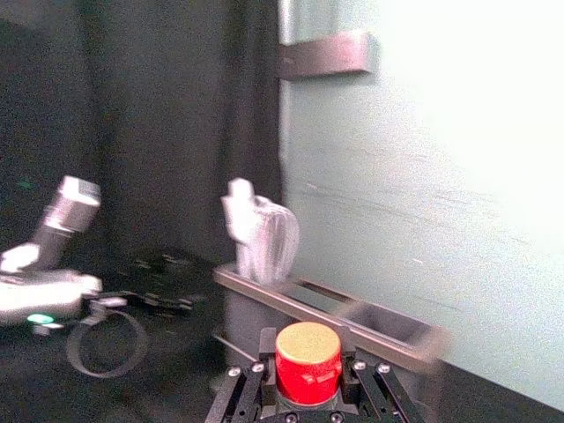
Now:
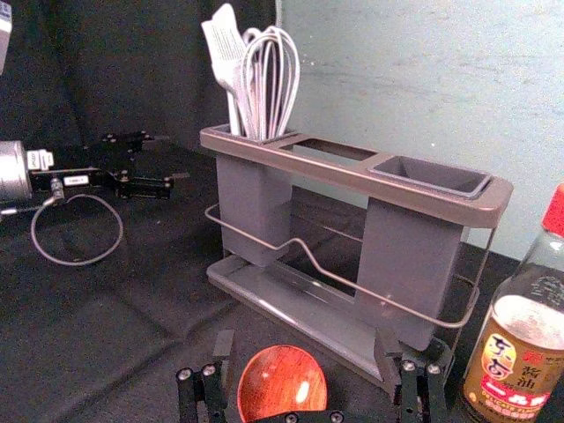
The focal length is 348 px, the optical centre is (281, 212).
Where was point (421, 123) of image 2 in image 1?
[407, 242]
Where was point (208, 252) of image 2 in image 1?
[212, 365]
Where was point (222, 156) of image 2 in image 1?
[233, 292]
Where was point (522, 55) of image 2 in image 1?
[484, 194]
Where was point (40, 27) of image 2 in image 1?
[91, 159]
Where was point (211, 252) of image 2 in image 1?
[217, 365]
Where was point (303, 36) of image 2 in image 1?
[304, 163]
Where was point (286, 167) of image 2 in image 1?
[283, 310]
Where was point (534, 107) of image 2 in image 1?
[500, 236]
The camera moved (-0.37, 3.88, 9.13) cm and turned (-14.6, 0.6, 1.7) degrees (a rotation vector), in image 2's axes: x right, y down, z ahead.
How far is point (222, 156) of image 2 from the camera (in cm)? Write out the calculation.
In image 1: (233, 292)
Lens distortion: small
Corrected for the turn = (233, 292) rotated by (14.6, -0.6, -1.7) degrees = (232, 203)
Disparity in y = 203 - 156 = 47 px
Pixels from centre = 203 - 212 = -9 px
Depth = (focal length * move down - pixels from centre * move ahead) / disparity = (348 * 3.88 - (-9) * 9.13) / 47 = (1350.24 - (-82.17)) / 47 = 1432.41 / 47 = 30.5 cm
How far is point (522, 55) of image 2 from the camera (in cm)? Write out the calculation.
In image 1: (484, 194)
Lens distortion: small
Corrected for the turn = (484, 194) rotated by (14.6, -0.6, -1.7) degrees = (487, 96)
Disparity in y = 96 - 55 = 41 px
Pixels from centre = 96 - 212 = -116 px
Depth = (focal length * move down - pixels from centre * move ahead) / disparity = (348 * 3.88 - (-116) * 9.13) / 41 = (1350.24 - (-1059.08)) / 41 = 2409.32 / 41 = 58.8 cm
